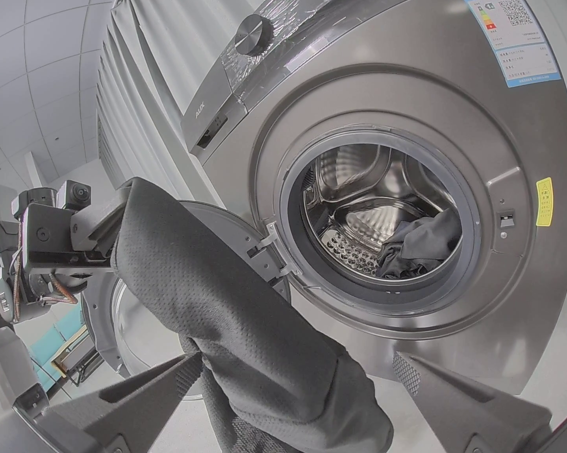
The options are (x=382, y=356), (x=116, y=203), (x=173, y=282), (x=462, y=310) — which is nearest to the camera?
(x=173, y=282)

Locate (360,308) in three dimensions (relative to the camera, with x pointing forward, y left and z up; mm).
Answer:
(377, -155, -165)

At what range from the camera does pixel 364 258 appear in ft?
1.951

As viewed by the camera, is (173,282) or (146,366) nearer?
(173,282)

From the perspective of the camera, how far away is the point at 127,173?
208.9cm

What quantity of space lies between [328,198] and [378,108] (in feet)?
1.500

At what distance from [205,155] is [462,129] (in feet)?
1.471

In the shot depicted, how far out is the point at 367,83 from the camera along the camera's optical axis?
0.652 ft

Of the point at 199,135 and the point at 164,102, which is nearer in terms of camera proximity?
the point at 199,135

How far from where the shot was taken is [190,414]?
0.609 metres

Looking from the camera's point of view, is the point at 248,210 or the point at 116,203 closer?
the point at 116,203

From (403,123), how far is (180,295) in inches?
10.33

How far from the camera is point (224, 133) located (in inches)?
14.33

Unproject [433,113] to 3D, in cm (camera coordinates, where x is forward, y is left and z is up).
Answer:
(17.2, -15.5, 12.4)

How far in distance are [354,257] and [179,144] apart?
1.339 meters

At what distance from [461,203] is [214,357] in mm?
279

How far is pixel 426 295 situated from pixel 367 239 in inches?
13.88

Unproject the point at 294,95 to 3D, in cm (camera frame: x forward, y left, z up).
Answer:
(25.6, -1.4, 17.9)

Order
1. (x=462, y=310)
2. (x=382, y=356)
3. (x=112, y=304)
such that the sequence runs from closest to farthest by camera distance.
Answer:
(x=462, y=310), (x=112, y=304), (x=382, y=356)

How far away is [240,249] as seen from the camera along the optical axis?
0.396 m

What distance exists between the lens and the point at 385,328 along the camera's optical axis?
0.360m

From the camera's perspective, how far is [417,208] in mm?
478

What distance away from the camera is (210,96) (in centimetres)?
33.1
